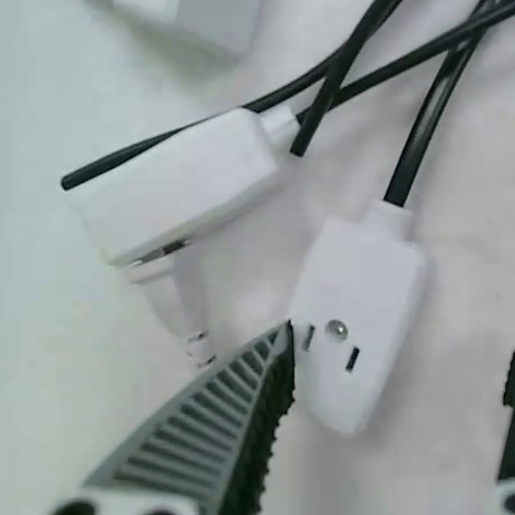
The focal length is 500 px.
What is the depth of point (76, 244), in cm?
16.3
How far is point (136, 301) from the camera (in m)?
0.16
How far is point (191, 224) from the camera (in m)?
0.12
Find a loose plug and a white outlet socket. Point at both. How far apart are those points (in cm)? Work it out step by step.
Loose plug: at (178, 186), depth: about 11.8 cm
White outlet socket: at (356, 302), depth: about 11.8 cm
Difference in the image plane: about 5.0 cm
Depth difference = 11.8 - 11.8 = 0.0 cm
Straight-line distance = sqrt(difference in the image plane^2 + depth difference^2) = sqrt(5.0^2 + 0.0^2) = 5.0 cm
